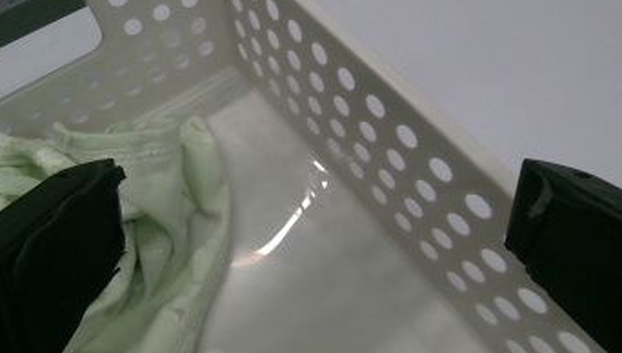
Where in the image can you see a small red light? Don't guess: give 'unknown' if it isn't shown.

unknown

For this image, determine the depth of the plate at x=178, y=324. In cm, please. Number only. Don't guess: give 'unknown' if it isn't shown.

unknown

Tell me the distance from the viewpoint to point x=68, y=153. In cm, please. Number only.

14.8

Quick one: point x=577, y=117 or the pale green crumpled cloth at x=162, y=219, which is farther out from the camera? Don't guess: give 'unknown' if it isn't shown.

point x=577, y=117

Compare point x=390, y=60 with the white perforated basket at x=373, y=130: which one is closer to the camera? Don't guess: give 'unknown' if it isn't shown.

white perforated basket at x=373, y=130

